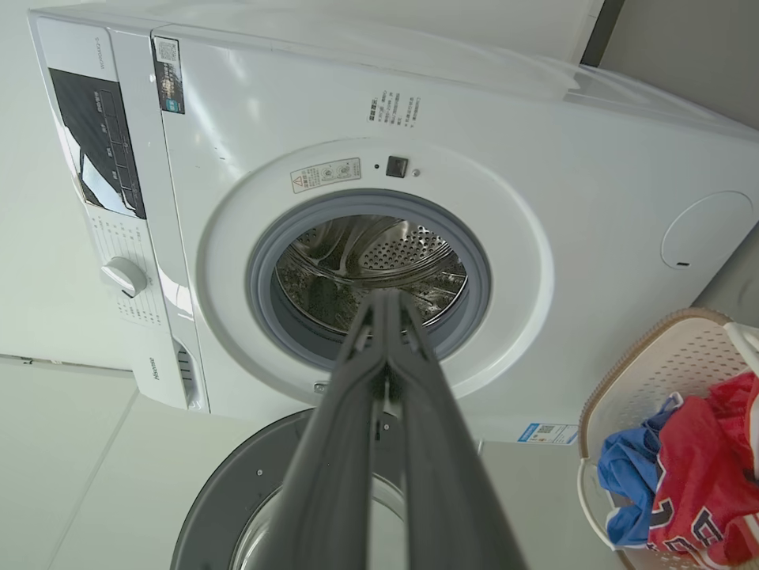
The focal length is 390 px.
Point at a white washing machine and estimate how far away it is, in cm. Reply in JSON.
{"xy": [322, 157], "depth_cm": 42.2}
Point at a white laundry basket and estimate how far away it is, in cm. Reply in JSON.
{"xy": [698, 349], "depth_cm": 47.1}
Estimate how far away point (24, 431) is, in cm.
127.4
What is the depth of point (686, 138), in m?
0.398
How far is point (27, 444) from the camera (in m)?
1.241
